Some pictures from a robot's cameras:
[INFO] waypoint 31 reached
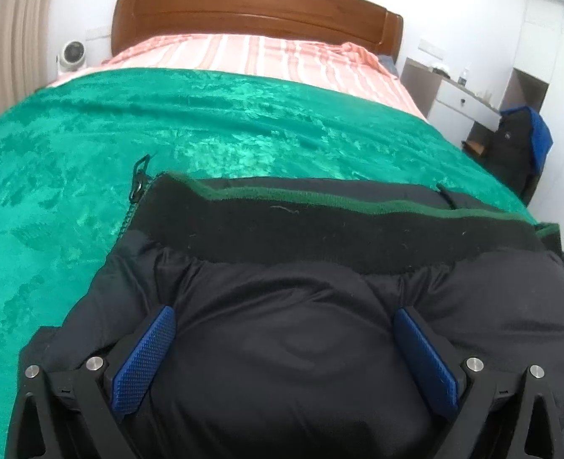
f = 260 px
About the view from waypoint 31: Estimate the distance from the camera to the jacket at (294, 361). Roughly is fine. 9 centimeters
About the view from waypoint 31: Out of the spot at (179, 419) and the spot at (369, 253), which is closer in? The spot at (179, 419)
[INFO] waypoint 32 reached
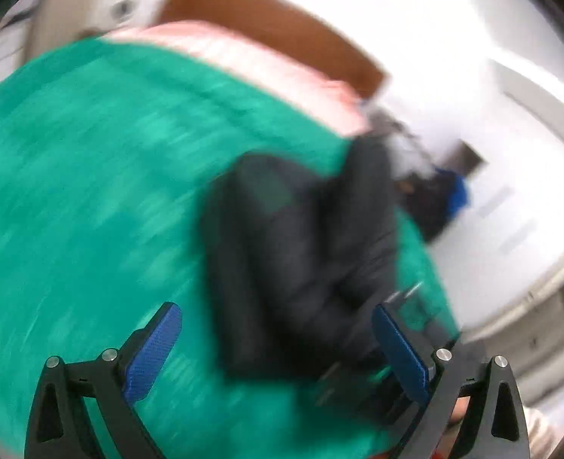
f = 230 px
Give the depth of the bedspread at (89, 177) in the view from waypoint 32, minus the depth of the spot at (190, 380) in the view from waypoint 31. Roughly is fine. 16 centimeters
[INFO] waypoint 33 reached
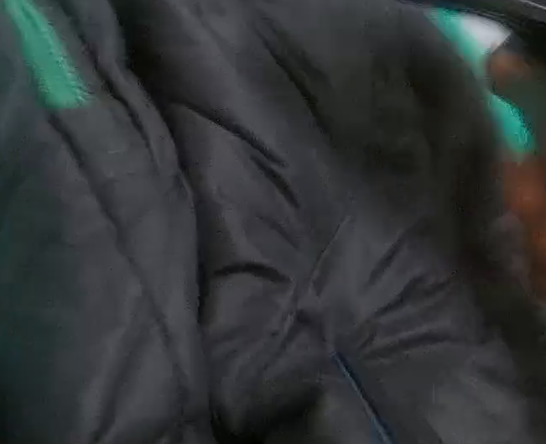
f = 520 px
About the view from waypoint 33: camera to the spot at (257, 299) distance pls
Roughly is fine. 13 centimeters
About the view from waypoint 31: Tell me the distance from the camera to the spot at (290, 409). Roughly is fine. 7 centimeters
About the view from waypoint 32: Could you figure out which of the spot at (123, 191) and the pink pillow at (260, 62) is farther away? The pink pillow at (260, 62)
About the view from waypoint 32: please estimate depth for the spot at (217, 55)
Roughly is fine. 97 centimeters
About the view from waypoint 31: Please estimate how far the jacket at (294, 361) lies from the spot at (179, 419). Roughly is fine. 5 centimeters
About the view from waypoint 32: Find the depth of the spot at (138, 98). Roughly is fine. 39 centimeters
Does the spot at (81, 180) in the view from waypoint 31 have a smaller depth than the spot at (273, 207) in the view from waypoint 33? No
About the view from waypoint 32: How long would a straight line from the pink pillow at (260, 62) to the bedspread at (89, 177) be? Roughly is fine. 134 centimeters
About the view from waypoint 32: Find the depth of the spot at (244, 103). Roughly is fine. 70 centimeters
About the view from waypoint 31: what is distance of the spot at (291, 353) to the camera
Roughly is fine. 10 centimeters
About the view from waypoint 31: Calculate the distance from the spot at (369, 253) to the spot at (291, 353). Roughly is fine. 7 centimeters
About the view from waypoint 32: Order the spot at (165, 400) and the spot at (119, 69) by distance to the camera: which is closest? The spot at (165, 400)
